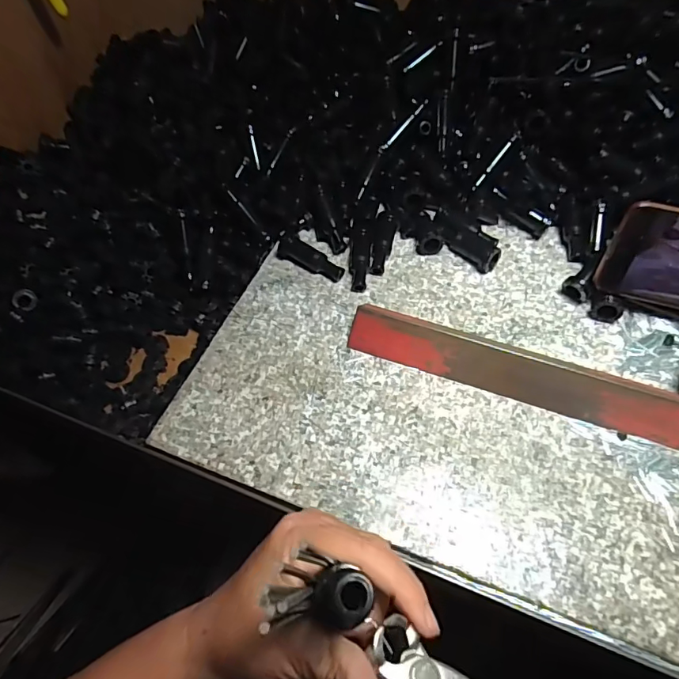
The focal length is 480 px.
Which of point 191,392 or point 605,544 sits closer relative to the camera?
point 605,544

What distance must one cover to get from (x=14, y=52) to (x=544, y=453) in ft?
1.860

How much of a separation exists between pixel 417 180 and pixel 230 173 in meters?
0.190

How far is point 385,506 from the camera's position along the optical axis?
33.6 centimetres

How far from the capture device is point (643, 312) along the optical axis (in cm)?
43.5

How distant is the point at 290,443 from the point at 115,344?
19.2 centimetres

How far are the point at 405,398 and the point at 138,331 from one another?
246mm

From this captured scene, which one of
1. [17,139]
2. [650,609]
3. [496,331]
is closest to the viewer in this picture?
[650,609]

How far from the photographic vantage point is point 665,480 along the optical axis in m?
0.346

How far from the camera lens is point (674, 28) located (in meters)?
0.448

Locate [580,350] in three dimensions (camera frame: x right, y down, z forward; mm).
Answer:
(204, 10, 410)

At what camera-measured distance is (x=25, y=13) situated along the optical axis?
0.438 m

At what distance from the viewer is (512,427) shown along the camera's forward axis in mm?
370

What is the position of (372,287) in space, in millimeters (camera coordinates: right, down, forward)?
(30, -48, 449)

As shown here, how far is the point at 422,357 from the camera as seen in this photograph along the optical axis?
1.283 ft

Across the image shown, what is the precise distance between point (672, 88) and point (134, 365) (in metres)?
0.559

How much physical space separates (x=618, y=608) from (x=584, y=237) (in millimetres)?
315

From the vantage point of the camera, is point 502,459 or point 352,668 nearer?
point 352,668

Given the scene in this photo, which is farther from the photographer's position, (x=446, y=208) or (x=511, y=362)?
(x=446, y=208)

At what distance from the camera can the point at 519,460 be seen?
35.5cm

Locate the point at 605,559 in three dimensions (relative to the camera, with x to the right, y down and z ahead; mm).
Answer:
(173, 143, 316)

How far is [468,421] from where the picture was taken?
1.221 ft

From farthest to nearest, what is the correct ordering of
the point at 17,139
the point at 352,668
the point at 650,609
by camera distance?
the point at 17,139 > the point at 650,609 > the point at 352,668
